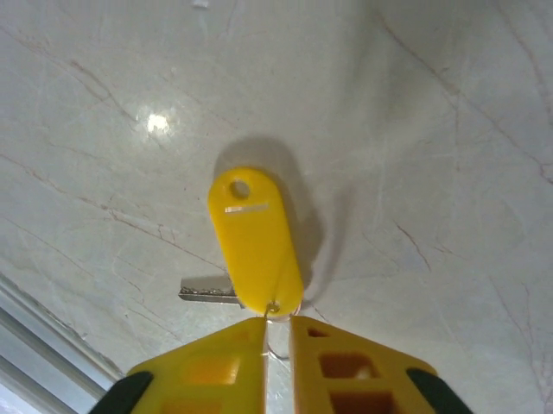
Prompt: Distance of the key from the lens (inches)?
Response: 3.9 in.

